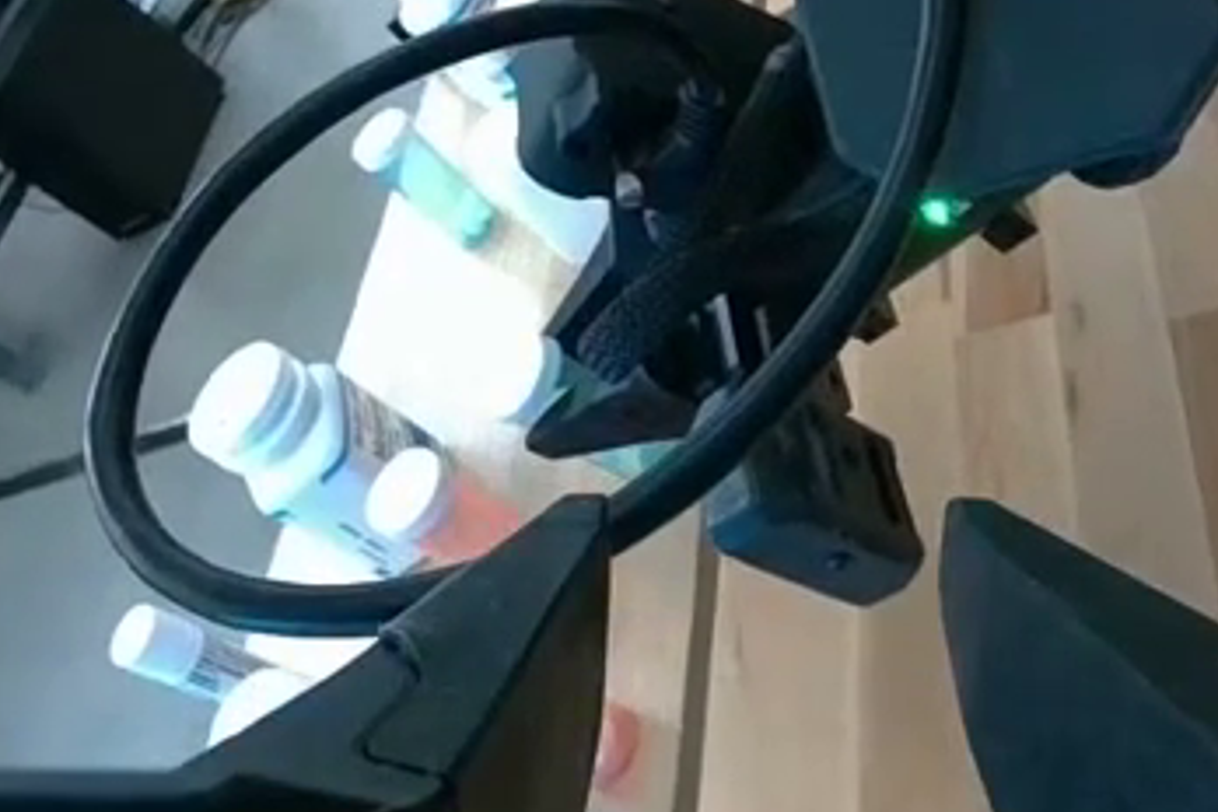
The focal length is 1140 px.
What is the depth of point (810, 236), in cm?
23.0
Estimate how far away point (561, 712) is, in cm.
8.1
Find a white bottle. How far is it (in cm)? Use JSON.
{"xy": [285, 421], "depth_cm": 34.3}
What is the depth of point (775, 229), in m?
0.23
